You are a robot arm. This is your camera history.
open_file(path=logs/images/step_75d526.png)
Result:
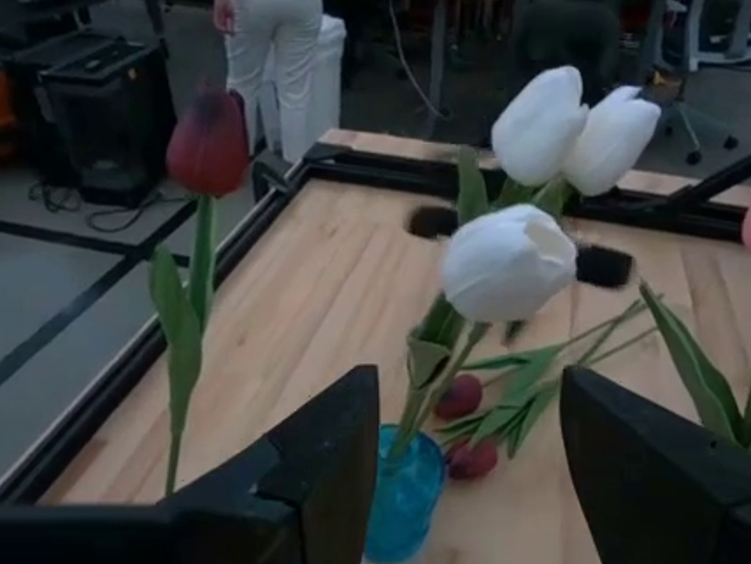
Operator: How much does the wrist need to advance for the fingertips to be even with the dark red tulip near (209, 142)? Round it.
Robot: 5 inches
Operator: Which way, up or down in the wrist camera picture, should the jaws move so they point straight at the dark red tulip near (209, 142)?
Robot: Up
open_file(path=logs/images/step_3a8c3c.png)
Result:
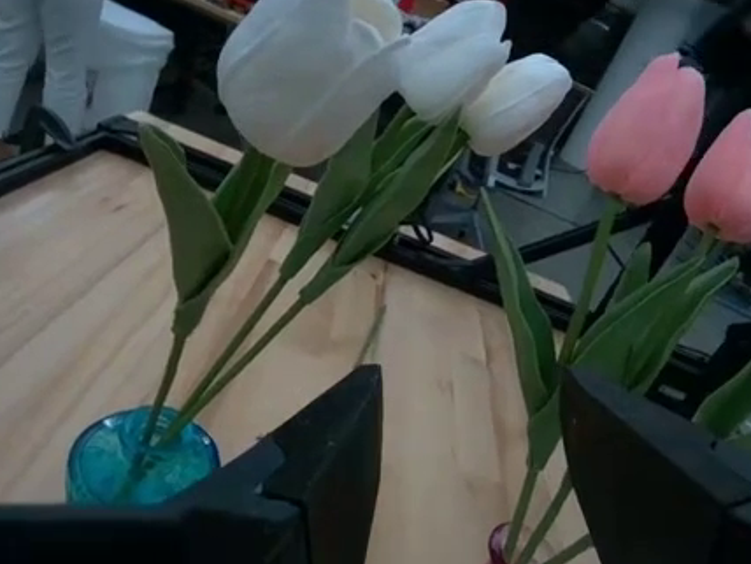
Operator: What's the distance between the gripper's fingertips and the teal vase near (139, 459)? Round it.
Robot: 9 inches
